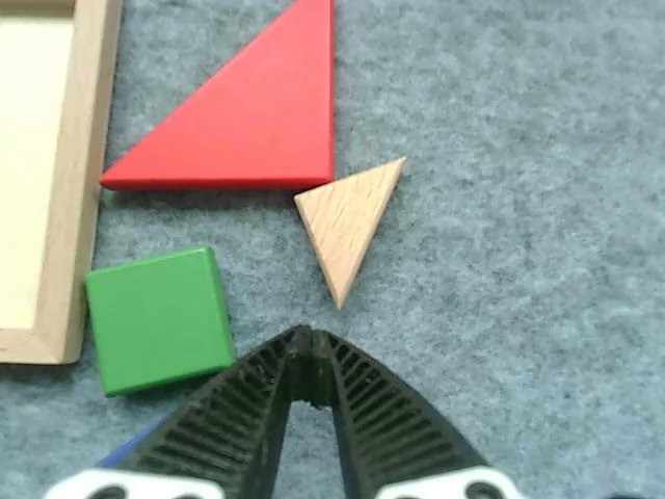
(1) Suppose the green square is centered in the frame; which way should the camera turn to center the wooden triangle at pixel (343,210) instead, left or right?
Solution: right
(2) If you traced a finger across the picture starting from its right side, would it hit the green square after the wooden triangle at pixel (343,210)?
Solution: yes
